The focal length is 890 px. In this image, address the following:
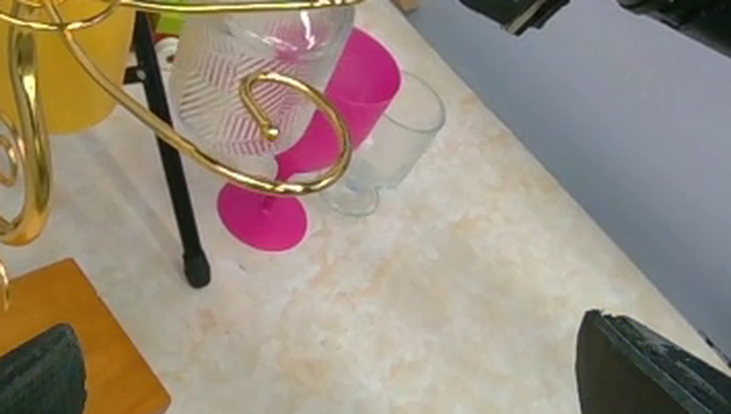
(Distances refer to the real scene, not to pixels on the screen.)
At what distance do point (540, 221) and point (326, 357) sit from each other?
0.30m

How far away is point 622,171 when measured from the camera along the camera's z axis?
3.066 feet

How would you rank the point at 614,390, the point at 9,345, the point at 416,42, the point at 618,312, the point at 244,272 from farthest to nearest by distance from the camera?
the point at 416,42
the point at 618,312
the point at 244,272
the point at 9,345
the point at 614,390

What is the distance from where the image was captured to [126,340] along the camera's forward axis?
56.0 centimetres

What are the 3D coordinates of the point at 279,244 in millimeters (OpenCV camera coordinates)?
(-68, 29, 691)

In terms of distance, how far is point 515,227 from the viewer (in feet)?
2.73

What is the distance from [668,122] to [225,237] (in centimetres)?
46.6

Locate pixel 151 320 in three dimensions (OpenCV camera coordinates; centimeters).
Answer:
(-14.6, 7.7, 60.2)

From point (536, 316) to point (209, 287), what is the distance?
291 mm

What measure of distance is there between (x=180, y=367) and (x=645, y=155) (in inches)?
21.43

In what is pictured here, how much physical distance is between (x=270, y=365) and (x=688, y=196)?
0.49 m

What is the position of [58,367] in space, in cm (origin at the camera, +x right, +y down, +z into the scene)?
(-4.5, 2.4, 13.0)

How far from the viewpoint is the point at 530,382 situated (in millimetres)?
716

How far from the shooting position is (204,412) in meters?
0.57

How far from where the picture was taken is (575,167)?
972 mm

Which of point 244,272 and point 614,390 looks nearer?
point 614,390

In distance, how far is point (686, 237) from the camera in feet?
2.98

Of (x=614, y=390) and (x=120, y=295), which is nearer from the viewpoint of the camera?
(x=614, y=390)

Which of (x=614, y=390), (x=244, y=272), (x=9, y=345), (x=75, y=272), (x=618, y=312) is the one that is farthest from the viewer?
(x=618, y=312)

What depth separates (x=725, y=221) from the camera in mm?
872

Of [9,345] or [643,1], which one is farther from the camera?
[9,345]

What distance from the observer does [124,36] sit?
42.5 centimetres

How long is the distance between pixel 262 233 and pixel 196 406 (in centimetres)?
15.9
